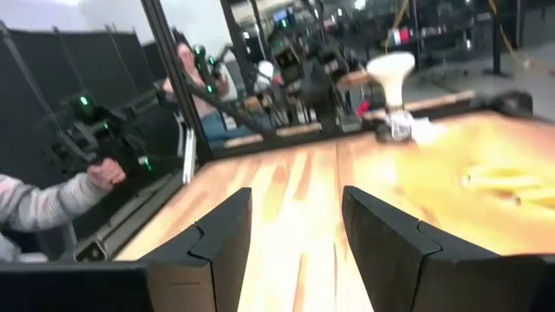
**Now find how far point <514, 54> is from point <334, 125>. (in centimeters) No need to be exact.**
roughly 496cm

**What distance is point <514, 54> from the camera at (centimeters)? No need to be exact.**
Roughly 411cm.

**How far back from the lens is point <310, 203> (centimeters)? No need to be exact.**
Point <310, 203> sits about 47cm away.

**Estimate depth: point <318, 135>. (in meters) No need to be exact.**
It's about 0.73m away.

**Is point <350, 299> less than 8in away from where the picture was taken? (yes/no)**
no

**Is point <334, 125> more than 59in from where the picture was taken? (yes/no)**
no

